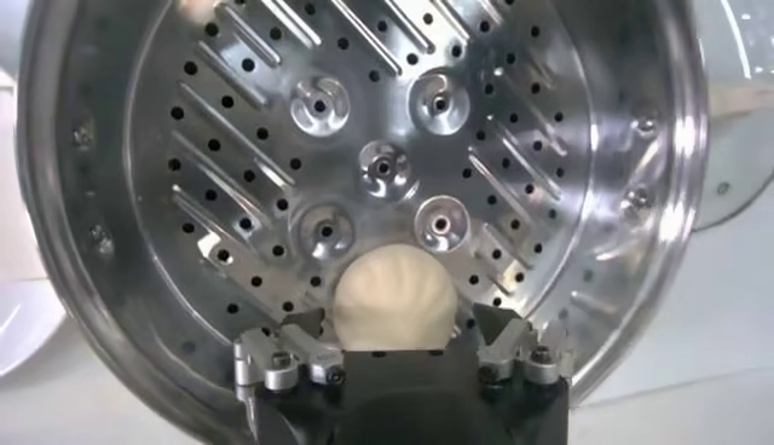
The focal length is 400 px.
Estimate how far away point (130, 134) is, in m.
0.21
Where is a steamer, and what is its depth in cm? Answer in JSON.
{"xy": [71, 243], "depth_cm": 15.8}
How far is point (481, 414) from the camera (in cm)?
13.3
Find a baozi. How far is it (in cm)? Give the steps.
Location: (393, 296)
Edge pixels: (334, 299), (457, 296)
Size in the image = sqrt((457 - 334)^2 + (299 - 296)^2) = 123 px
Real size ≈ 7.8 cm
Distance = focal length * real size / size in the image = 400 * 7.8 / 123 = 25.4 cm
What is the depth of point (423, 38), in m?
0.23
